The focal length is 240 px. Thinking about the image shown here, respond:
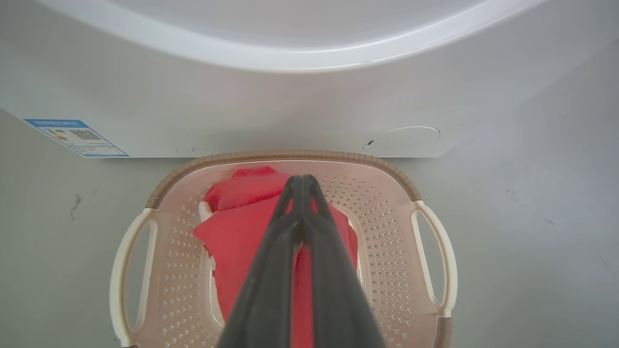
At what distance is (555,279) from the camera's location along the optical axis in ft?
1.392

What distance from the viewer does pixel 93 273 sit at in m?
0.348

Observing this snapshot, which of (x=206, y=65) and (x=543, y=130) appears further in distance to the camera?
(x=543, y=130)

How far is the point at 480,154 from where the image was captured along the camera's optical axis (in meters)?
0.518

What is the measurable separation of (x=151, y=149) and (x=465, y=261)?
560 millimetres

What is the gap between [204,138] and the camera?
0.338m

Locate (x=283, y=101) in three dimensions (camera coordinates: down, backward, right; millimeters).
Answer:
(-75, -269, -28)

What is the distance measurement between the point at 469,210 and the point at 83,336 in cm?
66.7

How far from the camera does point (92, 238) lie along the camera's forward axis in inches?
14.33

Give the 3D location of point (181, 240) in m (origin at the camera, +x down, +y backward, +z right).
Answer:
(0.092, -0.301, -0.160)

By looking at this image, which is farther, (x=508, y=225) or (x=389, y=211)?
(x=508, y=225)

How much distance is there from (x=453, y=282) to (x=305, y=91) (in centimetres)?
24.4

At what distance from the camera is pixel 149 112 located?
10.90 inches

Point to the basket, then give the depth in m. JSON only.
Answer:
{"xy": [382, 241], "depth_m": 0.337}

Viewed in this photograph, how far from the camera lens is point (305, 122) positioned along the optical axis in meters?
0.310

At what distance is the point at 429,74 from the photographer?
0.238 meters

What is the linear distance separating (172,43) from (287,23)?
3.93 inches
